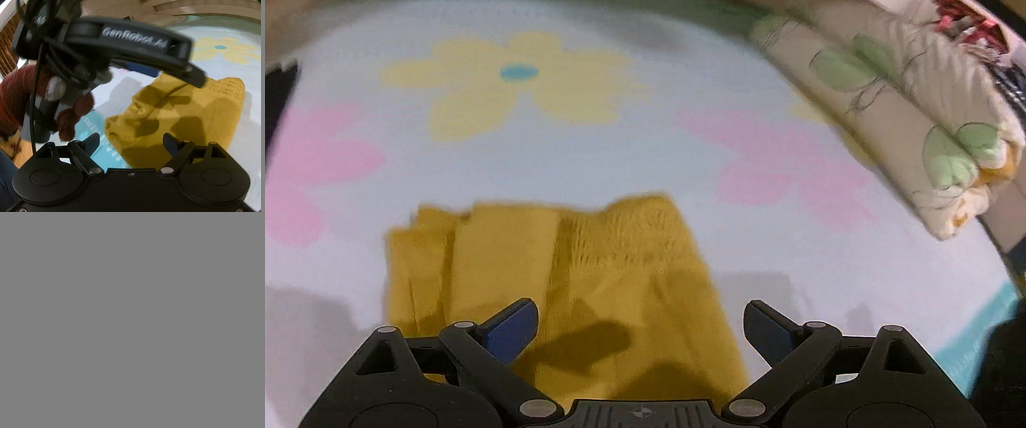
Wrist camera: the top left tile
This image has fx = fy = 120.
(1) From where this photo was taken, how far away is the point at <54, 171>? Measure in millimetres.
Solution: around 49 mm
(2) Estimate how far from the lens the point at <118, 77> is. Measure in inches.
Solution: around 16.7 in
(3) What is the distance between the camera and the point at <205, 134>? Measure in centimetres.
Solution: around 17.0 cm
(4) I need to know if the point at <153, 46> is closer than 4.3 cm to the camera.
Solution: no
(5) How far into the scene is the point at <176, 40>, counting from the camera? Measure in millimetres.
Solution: around 65 mm
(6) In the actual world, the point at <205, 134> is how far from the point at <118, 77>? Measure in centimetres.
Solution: around 34.4 cm
